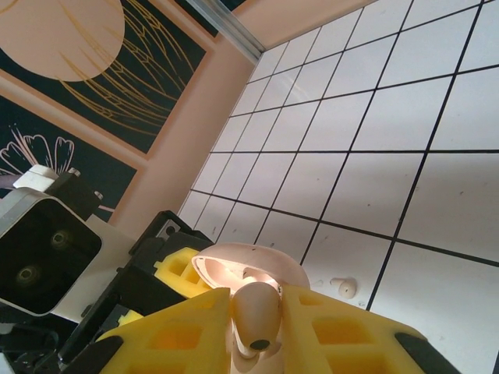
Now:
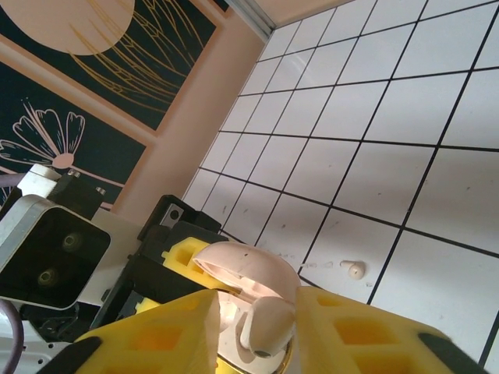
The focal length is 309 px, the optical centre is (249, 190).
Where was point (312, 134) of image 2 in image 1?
[300, 148]
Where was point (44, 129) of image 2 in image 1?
[31, 155]
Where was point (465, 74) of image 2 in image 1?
[450, 78]
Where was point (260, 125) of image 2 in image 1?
[249, 143]
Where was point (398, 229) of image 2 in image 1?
[389, 241]
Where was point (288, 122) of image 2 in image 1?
[277, 139]
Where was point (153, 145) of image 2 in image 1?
[144, 168]
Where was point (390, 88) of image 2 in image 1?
[375, 97]
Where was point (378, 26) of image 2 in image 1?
[362, 39]
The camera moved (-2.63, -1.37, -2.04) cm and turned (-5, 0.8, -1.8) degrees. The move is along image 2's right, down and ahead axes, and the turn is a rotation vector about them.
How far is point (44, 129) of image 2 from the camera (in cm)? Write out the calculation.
Same point in image 1: (31, 155)
Lens distortion: small
Corrected for the turn = (31, 155) rotated by (5, -0.8, 1.8) degrees = (23, 120)
Disparity in x = 23 - 44 = -21 px
Pixels from centre = 23 - 249 = -226 px
Depth = (focal length * move right - pixels from centre * move ahead) / disparity = (309 * (-2.63) - (-226) * (-2.04)) / (-21) = (-812.67 - 461.04) / (-21) = -1273.71 / (-21) = 60.7 cm
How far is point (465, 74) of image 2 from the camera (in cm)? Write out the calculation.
Same point in image 1: (450, 78)
Lens distortion: small
Corrected for the turn = (450, 78) rotated by (5, -0.8, 1.8) degrees = (455, 54)
Disparity in y = 54 - 74 = -20 px
Pixels from centre = 54 - 190 = -136 px
Depth = (focal length * move down - pixels from centre * move ahead) / disparity = (309 * (-1.37) - (-136) * (-2.04)) / (-20) = (-423.33 - 277.44) / (-20) = -700.77 / (-20) = 35.0 cm
